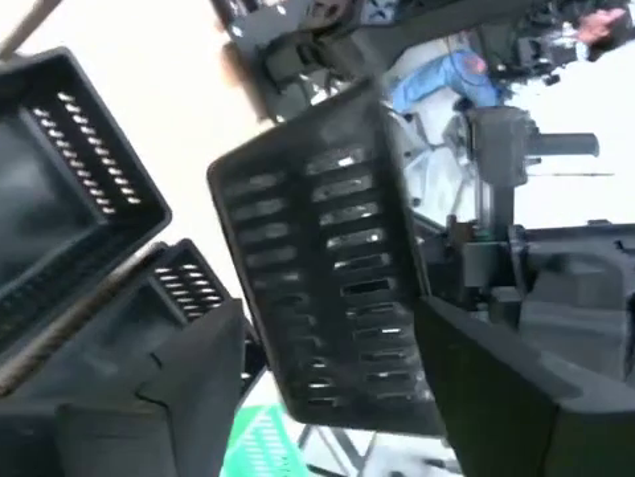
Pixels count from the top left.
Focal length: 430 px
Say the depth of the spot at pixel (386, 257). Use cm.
13.0 centimeters

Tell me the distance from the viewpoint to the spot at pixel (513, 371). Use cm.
6.9 centimeters

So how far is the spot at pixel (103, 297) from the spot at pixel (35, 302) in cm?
6.0 centimeters

